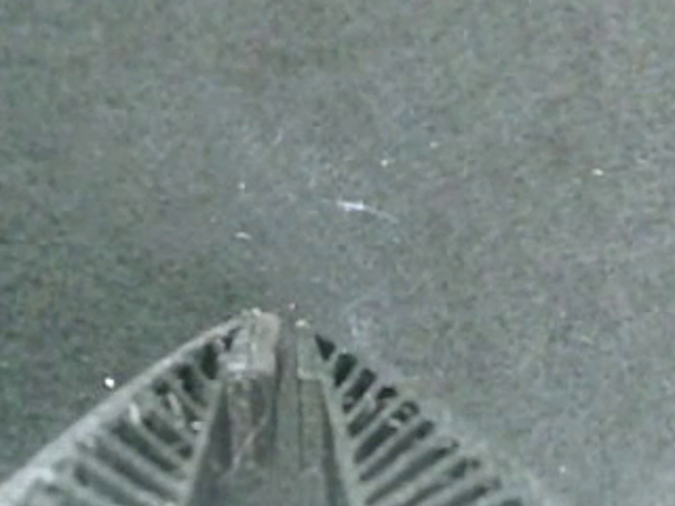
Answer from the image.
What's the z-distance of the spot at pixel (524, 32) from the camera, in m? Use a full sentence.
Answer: The depth of the spot at pixel (524, 32) is 0.144 m.
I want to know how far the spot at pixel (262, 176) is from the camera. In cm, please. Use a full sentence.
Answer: From where the picture was taken, the spot at pixel (262, 176) is about 14.3 cm away.
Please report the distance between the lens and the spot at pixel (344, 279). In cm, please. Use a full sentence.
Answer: The spot at pixel (344, 279) has a depth from the camera of 13.9 cm.
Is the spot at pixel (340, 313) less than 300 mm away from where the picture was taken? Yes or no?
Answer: yes
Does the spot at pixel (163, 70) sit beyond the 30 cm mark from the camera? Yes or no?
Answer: no
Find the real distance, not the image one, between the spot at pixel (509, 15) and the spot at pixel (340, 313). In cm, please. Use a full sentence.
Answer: From the spot at pixel (509, 15) to the spot at pixel (340, 313) it is 5.2 cm.
